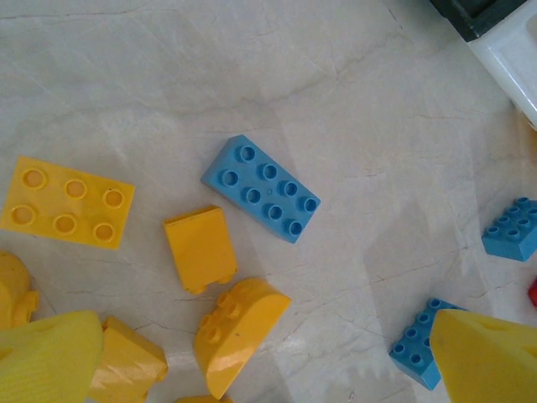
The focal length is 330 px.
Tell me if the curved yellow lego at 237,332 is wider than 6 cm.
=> no
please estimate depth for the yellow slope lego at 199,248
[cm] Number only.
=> 17.4
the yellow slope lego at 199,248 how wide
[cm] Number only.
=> 3.1
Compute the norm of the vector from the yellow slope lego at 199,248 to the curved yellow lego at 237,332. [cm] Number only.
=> 4.8
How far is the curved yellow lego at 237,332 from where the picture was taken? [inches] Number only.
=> 6.7
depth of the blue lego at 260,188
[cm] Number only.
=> 18.3
